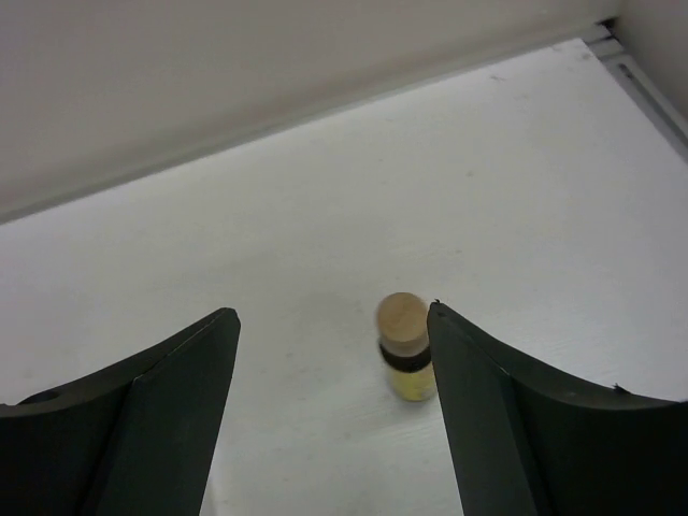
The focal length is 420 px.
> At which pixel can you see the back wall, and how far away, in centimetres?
x=270, y=65, 45.9 cm
